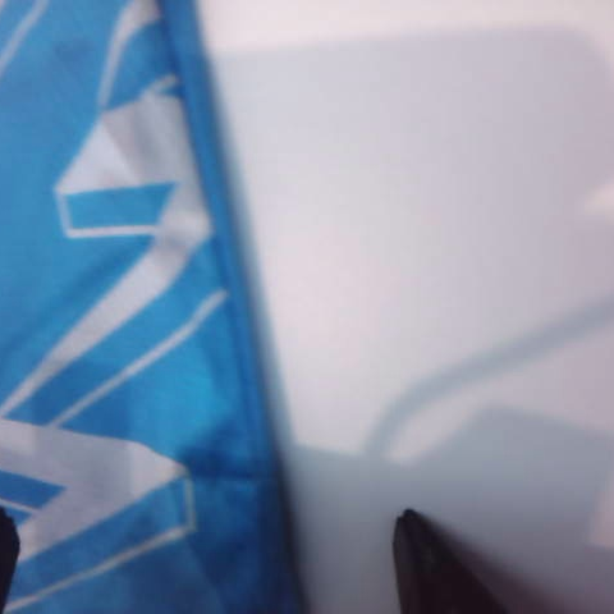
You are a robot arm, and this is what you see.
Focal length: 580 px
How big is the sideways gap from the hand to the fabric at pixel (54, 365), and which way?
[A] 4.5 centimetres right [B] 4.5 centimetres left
B
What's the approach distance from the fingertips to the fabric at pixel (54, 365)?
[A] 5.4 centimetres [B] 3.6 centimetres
A
